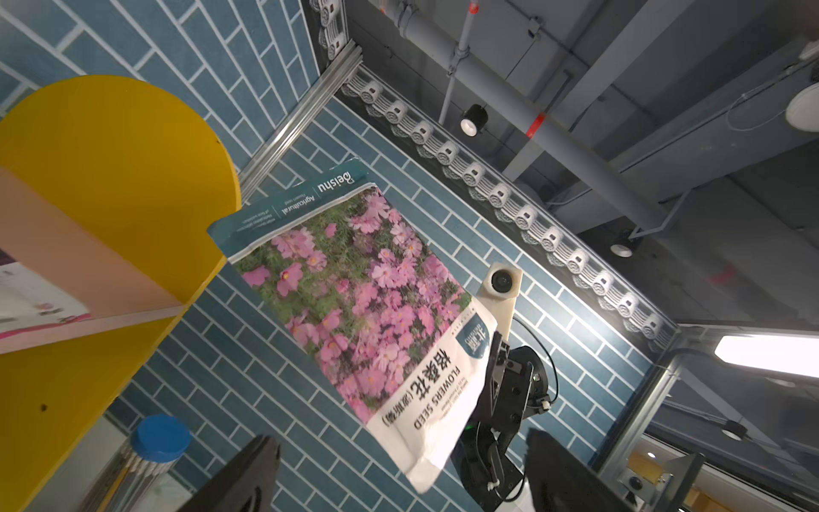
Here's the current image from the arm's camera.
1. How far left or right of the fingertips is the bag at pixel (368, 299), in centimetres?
left 1.8
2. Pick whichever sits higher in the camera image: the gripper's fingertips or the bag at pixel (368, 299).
The bag at pixel (368, 299)
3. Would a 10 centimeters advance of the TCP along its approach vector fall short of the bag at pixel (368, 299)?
Nope
